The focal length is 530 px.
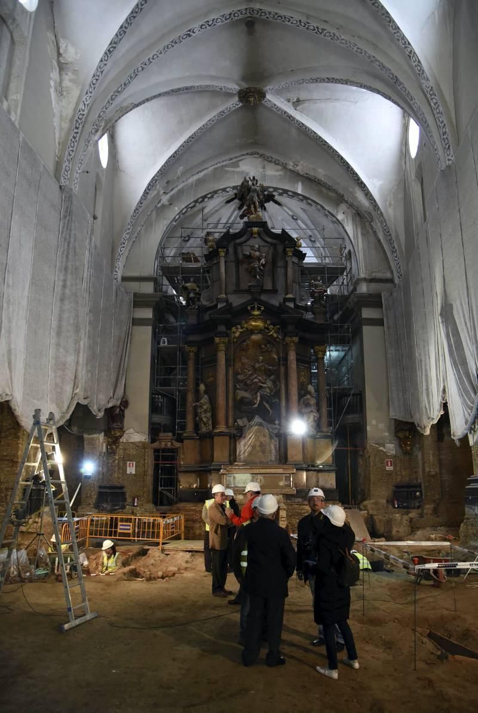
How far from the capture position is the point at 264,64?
543 inches

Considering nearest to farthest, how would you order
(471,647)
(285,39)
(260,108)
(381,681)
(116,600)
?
1. (381,681)
2. (471,647)
3. (116,600)
4. (285,39)
5. (260,108)

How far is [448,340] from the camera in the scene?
1047cm

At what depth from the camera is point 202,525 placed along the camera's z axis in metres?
13.2

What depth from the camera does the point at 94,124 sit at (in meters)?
11.6

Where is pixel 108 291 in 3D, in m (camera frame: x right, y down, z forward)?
(-3.51, -1.74, 14.39)

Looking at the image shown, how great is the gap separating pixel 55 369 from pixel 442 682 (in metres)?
8.39

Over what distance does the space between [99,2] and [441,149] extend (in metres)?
7.27

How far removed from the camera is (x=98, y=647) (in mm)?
4969

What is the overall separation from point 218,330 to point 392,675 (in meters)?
12.2

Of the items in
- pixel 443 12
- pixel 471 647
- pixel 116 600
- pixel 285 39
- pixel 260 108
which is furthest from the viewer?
pixel 260 108

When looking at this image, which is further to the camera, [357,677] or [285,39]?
[285,39]

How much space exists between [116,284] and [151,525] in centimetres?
717

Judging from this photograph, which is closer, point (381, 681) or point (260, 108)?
point (381, 681)

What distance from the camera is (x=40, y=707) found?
3.70m

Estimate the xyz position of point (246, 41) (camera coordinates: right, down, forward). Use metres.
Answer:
(0.18, -7.72, 13.10)

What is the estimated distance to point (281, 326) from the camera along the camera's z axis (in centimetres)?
1625

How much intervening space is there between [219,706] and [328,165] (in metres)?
15.6

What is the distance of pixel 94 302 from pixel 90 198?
2.78 metres

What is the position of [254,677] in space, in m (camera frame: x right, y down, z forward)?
(0.13, 2.56, 4.27)

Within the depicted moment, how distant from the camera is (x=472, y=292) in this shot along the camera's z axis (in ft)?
30.4

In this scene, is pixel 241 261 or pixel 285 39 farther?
pixel 241 261

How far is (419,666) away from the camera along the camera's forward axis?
4.51m
